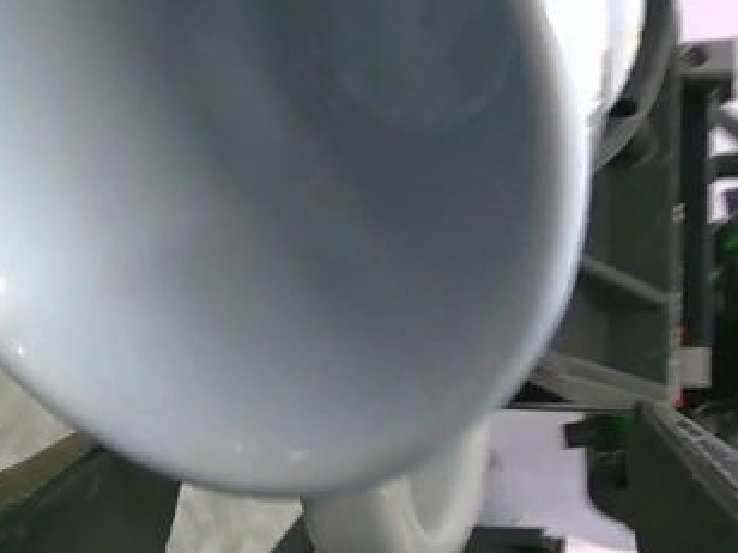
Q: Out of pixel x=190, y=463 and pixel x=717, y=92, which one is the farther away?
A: pixel x=717, y=92
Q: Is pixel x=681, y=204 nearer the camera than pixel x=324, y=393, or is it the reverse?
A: pixel x=324, y=393
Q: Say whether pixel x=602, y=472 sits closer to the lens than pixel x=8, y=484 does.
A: no
